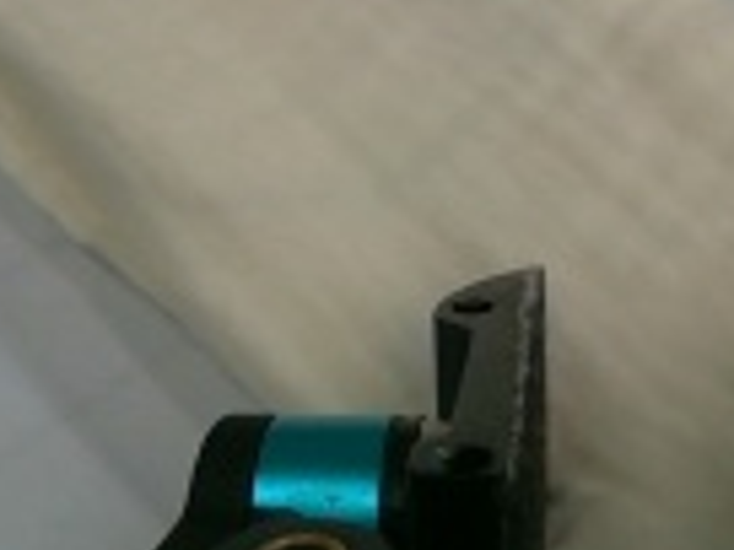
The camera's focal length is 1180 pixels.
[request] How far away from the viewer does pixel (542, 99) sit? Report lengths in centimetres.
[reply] 14.2
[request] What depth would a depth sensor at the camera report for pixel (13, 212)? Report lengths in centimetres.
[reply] 13.8
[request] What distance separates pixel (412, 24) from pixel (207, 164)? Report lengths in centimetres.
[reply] 3.3
